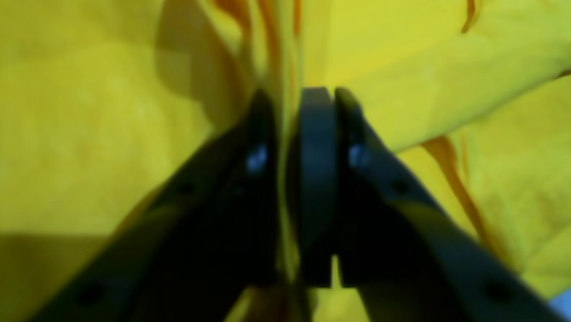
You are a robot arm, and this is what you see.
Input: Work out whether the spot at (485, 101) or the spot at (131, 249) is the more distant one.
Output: spot at (485, 101)
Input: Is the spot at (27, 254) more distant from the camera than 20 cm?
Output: no
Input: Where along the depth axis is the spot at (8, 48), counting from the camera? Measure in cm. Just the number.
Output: 12.5
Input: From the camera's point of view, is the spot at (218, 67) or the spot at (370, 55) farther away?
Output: spot at (370, 55)
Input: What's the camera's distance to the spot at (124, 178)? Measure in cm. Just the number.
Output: 13.3
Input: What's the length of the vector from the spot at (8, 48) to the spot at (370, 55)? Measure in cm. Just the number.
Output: 10.7
